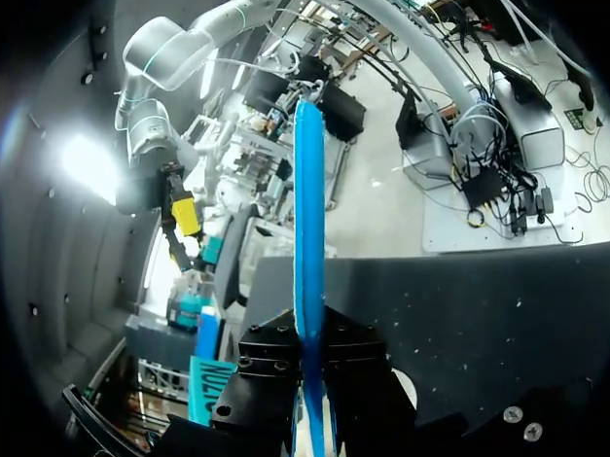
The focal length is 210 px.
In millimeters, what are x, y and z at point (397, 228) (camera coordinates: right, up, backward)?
(537, 0, -1115)

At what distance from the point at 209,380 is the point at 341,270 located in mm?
472

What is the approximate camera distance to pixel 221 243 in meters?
2.575

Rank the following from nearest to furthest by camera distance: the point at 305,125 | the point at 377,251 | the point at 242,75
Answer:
the point at 305,125 → the point at 377,251 → the point at 242,75

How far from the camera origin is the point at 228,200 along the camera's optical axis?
15.438 feet

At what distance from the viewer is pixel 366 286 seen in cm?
24.0

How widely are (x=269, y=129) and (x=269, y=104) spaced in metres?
0.389

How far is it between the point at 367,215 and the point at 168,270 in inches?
195.63

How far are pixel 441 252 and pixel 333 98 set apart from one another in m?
1.706

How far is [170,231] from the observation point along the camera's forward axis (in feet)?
0.890

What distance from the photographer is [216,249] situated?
2.559 metres

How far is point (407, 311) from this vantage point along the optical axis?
6.92 inches

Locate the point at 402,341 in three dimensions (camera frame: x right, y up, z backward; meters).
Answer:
(0.095, -0.111, -0.164)

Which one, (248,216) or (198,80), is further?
(198,80)

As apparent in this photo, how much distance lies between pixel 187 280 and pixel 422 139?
5.317 metres

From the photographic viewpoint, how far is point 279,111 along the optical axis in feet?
6.162

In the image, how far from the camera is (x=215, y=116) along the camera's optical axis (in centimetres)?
450.6

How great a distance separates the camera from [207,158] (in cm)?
117.5

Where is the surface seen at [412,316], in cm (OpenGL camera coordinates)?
(10.4, -8.6, -16.8)

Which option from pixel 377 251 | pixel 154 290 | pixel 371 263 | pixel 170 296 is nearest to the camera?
pixel 371 263

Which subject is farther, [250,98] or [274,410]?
[250,98]

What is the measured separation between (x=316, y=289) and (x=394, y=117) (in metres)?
1.883

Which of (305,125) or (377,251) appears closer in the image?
(305,125)
